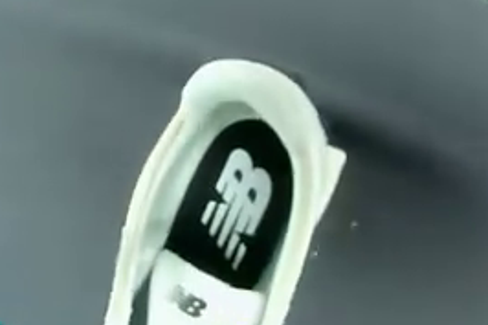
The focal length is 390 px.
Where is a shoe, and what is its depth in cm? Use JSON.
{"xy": [239, 175], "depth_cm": 19.1}
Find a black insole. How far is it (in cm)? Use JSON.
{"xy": [222, 248], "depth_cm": 19.4}
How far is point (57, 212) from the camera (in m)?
0.27
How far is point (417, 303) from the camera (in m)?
0.22
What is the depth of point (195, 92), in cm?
15.5
